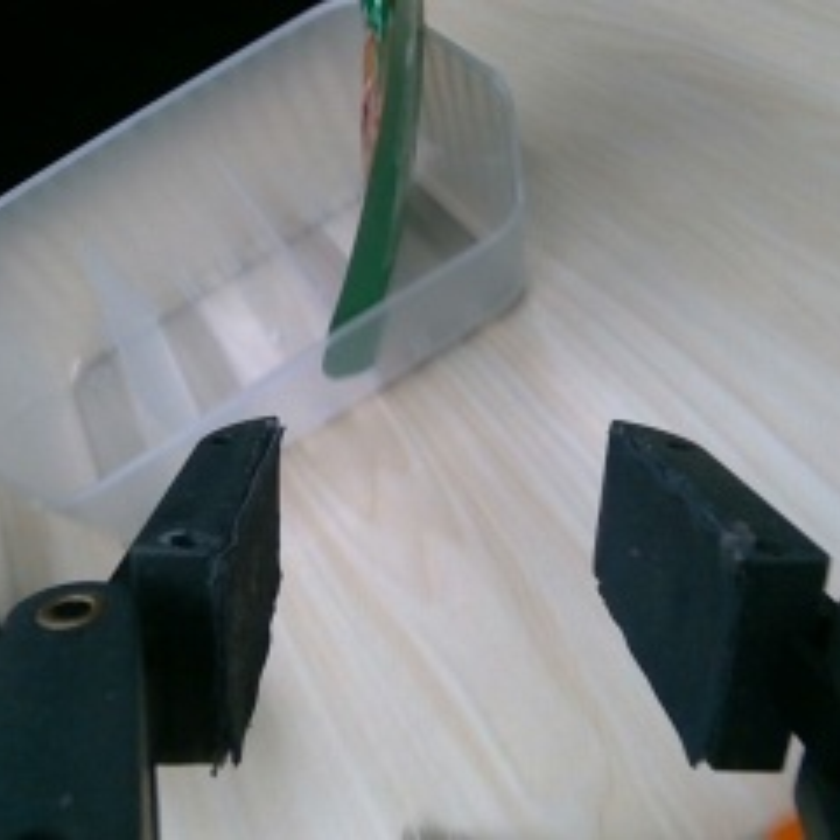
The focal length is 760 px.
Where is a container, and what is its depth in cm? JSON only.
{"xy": [127, 292], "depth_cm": 38.6}
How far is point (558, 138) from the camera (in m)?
0.38
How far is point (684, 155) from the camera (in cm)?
34.9
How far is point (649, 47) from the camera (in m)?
0.40
